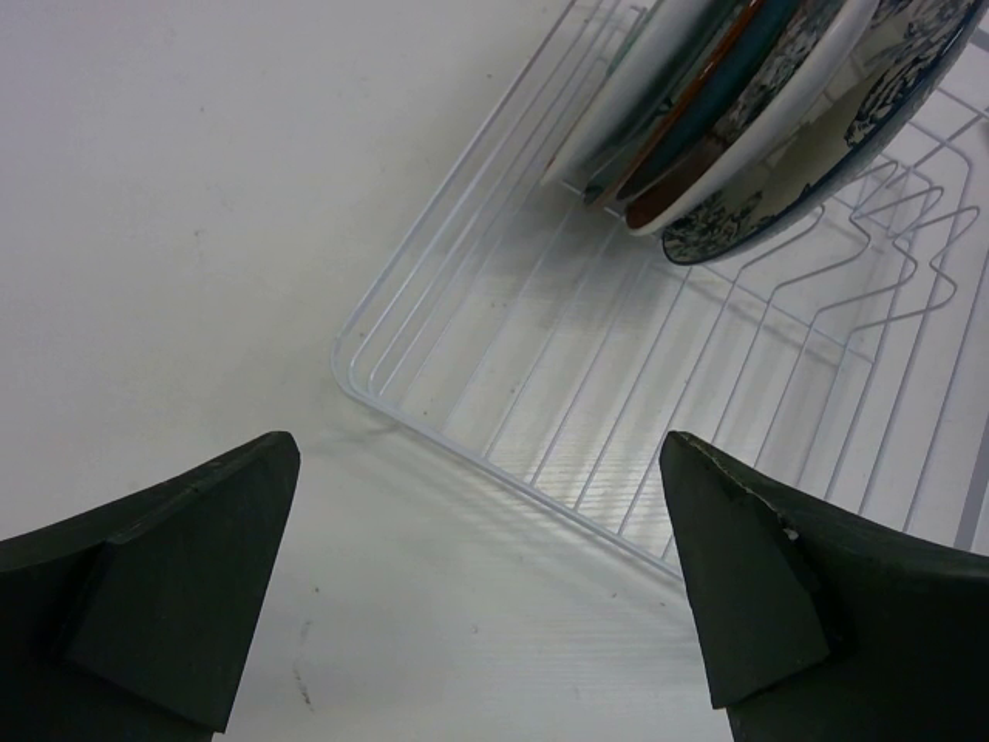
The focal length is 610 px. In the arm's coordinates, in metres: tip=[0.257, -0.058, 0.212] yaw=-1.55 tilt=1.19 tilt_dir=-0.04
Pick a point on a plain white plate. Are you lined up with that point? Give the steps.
Plain white plate: at (836, 45)
Going straight down, the gripper lands at: (433, 516)
Gap right in the picture: about 0.147 m
Gap up in the picture: about 0.171 m
Picture right, in the arm's axes = (cos(yaw), sin(yaw)) = (cos(-1.55), sin(-1.55)) = (0.021, -1.000)
Picture up, in the arm's axes = (-sin(yaw), cos(yaw)) = (1.000, 0.021)
Move = gap right * picture right + gap up * picture up = 0.147 * (0.021, -1.000) + 0.171 * (1.000, 0.021) = (0.174, -0.143) m
New position = tip + move = (0.257, -0.058) + (0.174, -0.143) = (0.431, -0.201) m
Distance to move = sqrt(0.174^2 + (-0.143)^2) = 0.225 m
Lined up (within 0.02 m)? 0.225 >= 0.02, so no
